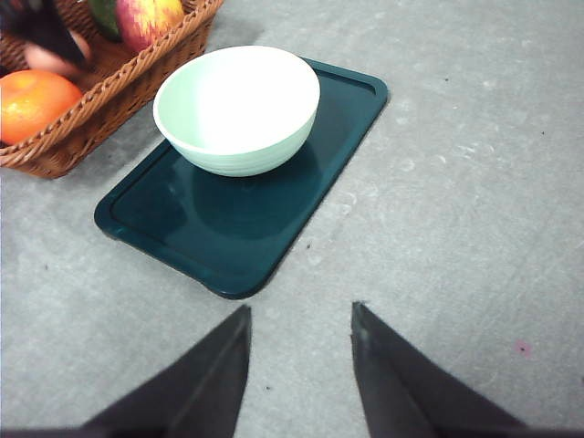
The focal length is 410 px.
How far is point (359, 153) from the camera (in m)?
0.37
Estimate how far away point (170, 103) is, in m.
0.34
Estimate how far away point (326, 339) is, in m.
0.28
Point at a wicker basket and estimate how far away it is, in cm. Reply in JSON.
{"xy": [124, 79], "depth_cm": 36.4}
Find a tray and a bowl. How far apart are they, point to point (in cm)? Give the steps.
Tray: at (224, 230), depth ~ 32.9 cm
Bowl: at (235, 109), depth ~ 38.5 cm
Gap across the image ~ 11.1 cm
Depth gap = 38.5 - 32.9 = 5.6 cm
Straight-line distance = sqrt(gap across the image**2 + depth gap**2) = sqrt(11.1**2 + 5.6**2) = 12.4 cm
